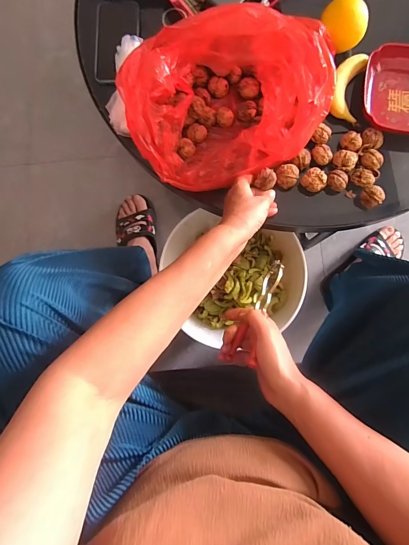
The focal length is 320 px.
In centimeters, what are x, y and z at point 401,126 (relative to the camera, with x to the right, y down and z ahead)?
(34.7, -25.8, 49.8)

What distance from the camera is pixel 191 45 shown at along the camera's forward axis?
0.459 meters

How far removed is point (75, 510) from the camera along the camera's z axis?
243 millimetres

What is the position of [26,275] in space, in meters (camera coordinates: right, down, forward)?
(-0.221, -0.002, 0.434)

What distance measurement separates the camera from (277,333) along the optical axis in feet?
1.385

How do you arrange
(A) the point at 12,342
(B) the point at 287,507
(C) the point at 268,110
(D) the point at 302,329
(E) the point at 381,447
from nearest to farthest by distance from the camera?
1. (B) the point at 287,507
2. (E) the point at 381,447
3. (A) the point at 12,342
4. (C) the point at 268,110
5. (D) the point at 302,329

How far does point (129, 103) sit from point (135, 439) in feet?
1.505

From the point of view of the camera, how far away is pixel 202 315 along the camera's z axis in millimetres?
664

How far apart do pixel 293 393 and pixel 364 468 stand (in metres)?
0.095

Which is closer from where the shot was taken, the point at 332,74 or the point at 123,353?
the point at 123,353

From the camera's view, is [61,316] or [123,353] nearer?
[123,353]

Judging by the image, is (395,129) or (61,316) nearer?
(61,316)

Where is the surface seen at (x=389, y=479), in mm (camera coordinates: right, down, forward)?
(185, 201, 327)

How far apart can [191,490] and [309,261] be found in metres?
0.670

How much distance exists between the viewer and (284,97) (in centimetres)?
43.9

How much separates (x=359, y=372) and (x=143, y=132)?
441mm

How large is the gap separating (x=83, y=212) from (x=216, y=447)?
2.506 ft

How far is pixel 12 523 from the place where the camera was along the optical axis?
0.210m

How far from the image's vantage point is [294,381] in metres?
0.384

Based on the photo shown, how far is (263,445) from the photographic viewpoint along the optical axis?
0.396 meters

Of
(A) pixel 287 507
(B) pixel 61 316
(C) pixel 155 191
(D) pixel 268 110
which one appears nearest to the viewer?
(A) pixel 287 507

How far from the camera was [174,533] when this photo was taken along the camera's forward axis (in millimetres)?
262

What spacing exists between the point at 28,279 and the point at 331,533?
16.02 inches
